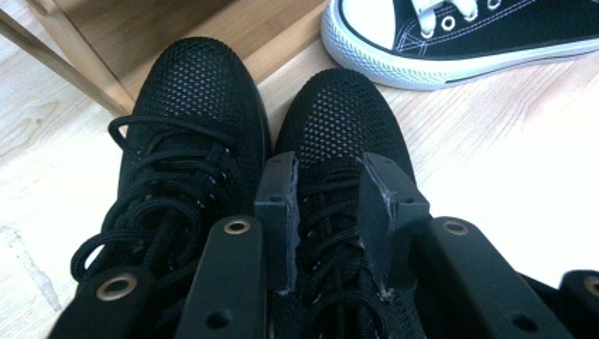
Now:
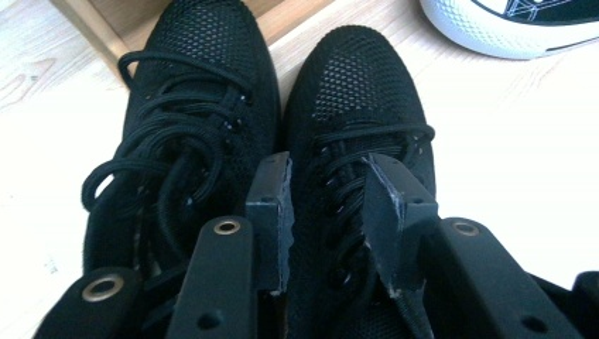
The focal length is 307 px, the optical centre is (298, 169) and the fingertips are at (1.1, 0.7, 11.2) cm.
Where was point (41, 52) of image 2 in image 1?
[46, 96]
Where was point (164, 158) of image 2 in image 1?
[150, 223]
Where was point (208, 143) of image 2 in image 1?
[193, 201]
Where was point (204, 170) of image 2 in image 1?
[187, 231]
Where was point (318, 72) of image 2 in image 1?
[303, 118]
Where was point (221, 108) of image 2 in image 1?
[205, 164]
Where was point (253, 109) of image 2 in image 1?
[239, 159]
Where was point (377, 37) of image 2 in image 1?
[361, 80]
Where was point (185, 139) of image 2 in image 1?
[171, 200]
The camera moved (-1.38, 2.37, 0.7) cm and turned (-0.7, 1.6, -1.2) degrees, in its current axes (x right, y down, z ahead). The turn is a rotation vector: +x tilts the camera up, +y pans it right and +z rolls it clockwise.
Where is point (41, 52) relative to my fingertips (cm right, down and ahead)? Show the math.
Same point in image 1: (46, 96)
Lens distortion: small
Corrected for the turn = (46, 96) rotated by (0.7, -1.6, 1.2) degrees = (32, 85)
Parallax in y = 85 − 52 = 33 px
Pixels from centre = 85 − 169 = -84 px
Depth = (focal length × move down − pixels from centre × move ahead) ÷ parallax = (307 × 2.37 − (-84) × 0.7) ÷ 33 = (727.59 − (-58.8)) ÷ 33 = 786.39 ÷ 33 = 23.8 cm
Right of the camera ≈ -20.1 cm
Down from the camera ≈ -9.1 cm
From the fingertips = (right, down, depth) − fingertips = (-20.1, -9.1, 23.8) − (1.1, 0.7, 11.2) = (-21.2, -9.8, 12.6) cm
Is that point where the fingertips would close? no
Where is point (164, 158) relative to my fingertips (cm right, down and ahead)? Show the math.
Same point in image 1: (150, 223)
Lens distortion: small
Corrected for the turn = (150, 223) rotated by (0.7, -1.6, 1.2) degrees = (139, 217)
Parallax in y = 217 − 158 = 59 px
Pixels from centre = 217 − 169 = 48 px
Depth = (focal length × move down − pixels from centre × move ahead) ÷ parallax = (307 × 2.37 − 48 × 0.7) ÷ 59 = (727.59 − 33.6) ÷ 59 = 693.99 ÷ 59 = 11.8 cm
Right of the camera = (x − centre x) × depth ÷ focal length = (164 − 298) × 11.8 ÷ 307 = -5.2 cm
Down from the camera = (y − centre y) × depth ÷ focal length = (158 − 169) × 11.8 ÷ 307 = -0.4 cm
From the fingertips = (right, down, depth) − fingertips = (-5.2, -0.4, 11.8) − (1.1, 0.7, 11.2) = (-6.3, -1.1, 0.6) cm
Is that point where the fingertips would close? no
